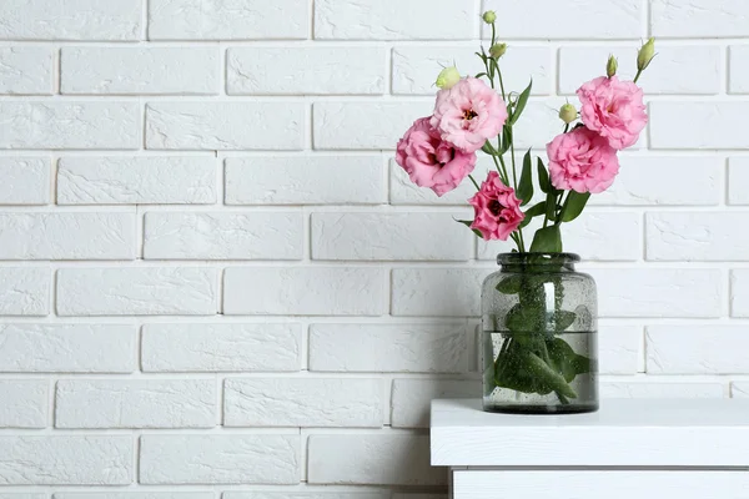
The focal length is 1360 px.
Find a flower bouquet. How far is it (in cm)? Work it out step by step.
Location: (504, 206)
Endpoints: (489, 11), (546, 412)
Apparent size = √((546 − 489)² + (412 − 11)²) = 405 px
Real size ≈ 43.8 cm
Depth = focal length × real size ÷ apparent size = 1360 × 43.8 ÷ 405 = 147.1 cm
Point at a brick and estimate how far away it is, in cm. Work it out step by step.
Location: (392, 348)
Endpoints: (310, 347), (473, 348)
Apparent size = √((473 − 310)² + (348 − 347)²) = 163 px
Real size ≈ 20.2 cm
Depth = focal length × real size ÷ apparent size = 1360 × 20.2 ÷ 163 = 168.5 cm
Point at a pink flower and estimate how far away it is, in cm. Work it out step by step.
Location: (432, 159)
Endpoints: (403, 136), (462, 180)
Apparent size = √((462 − 403)² + (180 − 136)²) = 74 px
Real size ≈ 7.9 cm
Depth = focal length × real size ÷ apparent size = 1360 × 7.9 ÷ 74 = 145.2 cm
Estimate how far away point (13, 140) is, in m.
1.711
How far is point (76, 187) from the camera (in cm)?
170.6
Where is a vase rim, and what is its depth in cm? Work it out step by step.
Location: (537, 258)
Endpoints: (497, 258), (579, 258)
Apparent size = 579 − 497 = 82 px
Real size ≈ 9.0 cm
Depth = focal length × real size ÷ apparent size = 1360 × 9.0 ÷ 82 = 149.3 cm
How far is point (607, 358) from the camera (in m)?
1.677
